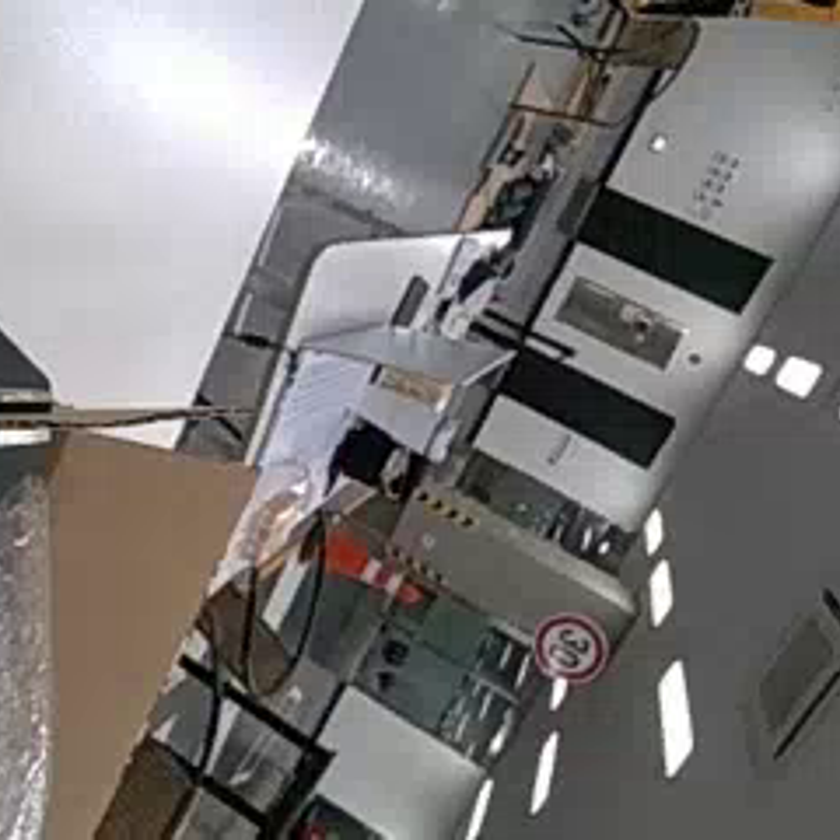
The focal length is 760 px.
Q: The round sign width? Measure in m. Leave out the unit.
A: 0.43
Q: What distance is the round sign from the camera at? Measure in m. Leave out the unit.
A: 4.81
